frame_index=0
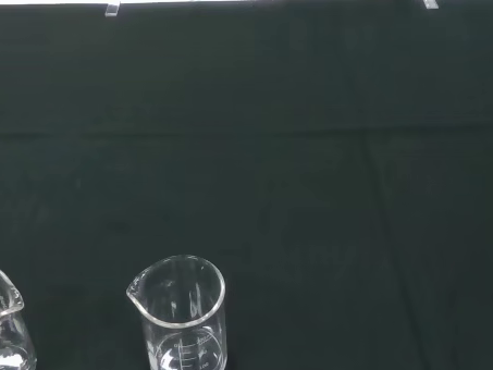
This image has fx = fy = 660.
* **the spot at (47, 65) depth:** 907 mm
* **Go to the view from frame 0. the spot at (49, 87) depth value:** 869 mm
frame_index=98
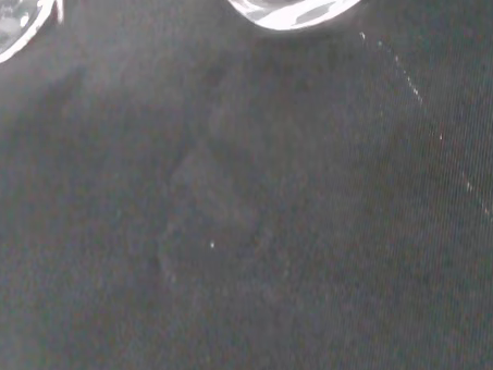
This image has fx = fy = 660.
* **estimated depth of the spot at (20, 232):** 231 mm
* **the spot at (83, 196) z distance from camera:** 223 mm
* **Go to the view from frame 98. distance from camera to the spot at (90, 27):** 266 mm
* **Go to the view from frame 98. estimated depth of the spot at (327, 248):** 170 mm
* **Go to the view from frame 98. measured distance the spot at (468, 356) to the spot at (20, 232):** 154 mm
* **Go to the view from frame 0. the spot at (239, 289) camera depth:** 625 mm
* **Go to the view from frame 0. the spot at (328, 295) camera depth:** 619 mm
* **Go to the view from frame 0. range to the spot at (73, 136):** 795 mm
